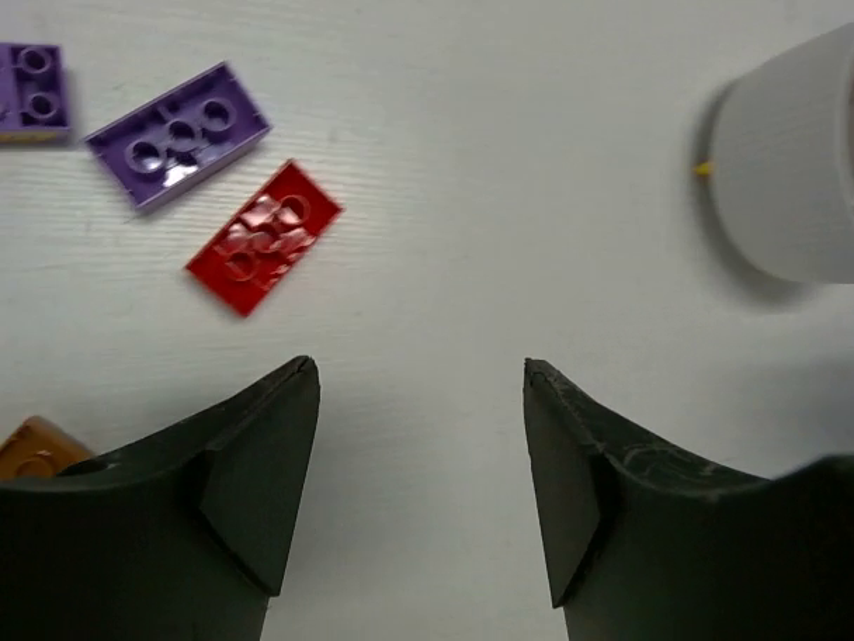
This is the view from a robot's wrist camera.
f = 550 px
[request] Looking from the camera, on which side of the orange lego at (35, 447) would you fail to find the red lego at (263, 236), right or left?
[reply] left
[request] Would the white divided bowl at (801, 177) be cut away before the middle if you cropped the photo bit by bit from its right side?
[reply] yes
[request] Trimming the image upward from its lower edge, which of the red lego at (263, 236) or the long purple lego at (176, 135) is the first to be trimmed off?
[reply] the red lego
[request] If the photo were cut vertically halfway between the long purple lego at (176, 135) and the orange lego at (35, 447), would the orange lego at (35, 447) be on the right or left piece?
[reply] left
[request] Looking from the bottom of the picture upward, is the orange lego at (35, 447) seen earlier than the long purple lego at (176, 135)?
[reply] yes
